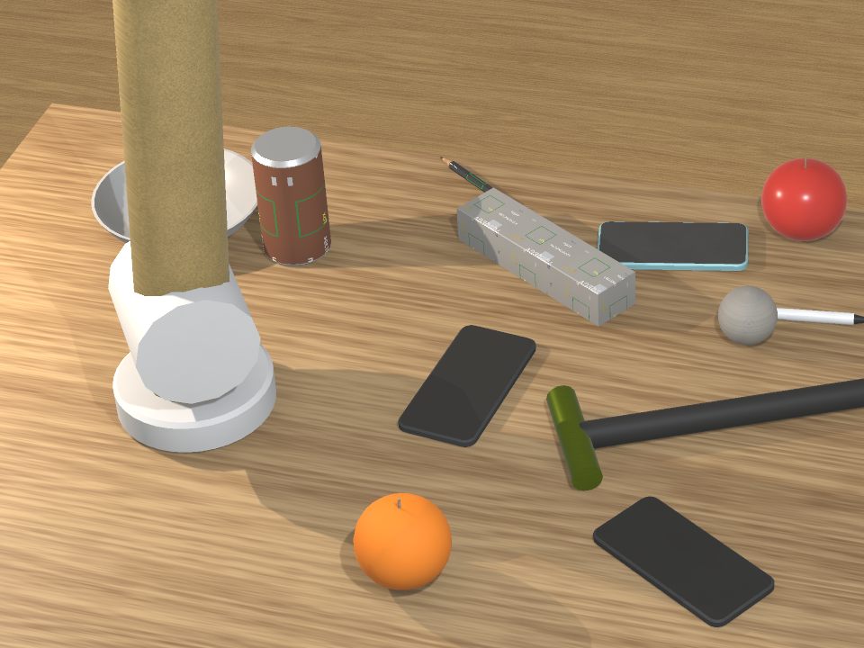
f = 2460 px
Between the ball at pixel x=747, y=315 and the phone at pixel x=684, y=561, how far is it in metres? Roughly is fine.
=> 0.3 metres
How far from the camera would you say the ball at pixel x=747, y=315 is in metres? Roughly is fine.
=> 2.2 metres
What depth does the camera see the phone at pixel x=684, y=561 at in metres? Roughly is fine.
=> 2.0 metres
